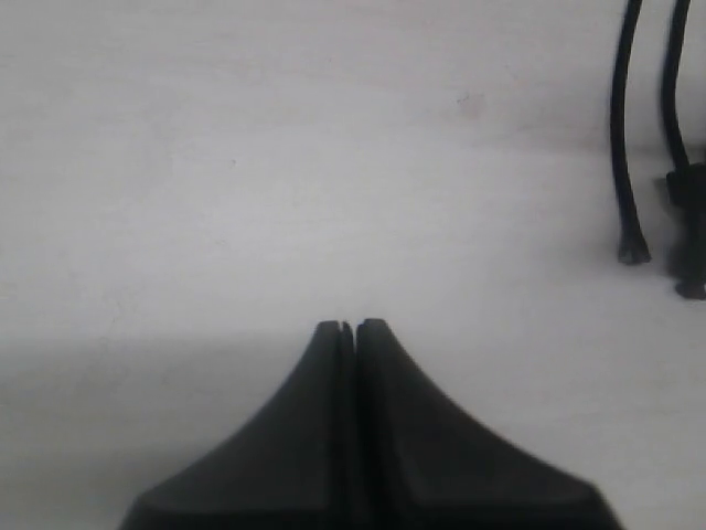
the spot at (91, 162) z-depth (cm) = 26.2
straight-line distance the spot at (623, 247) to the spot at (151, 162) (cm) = 27.1
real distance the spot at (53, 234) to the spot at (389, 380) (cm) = 22.2
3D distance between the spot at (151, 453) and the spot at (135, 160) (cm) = 13.9
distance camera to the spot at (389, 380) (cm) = 8.8
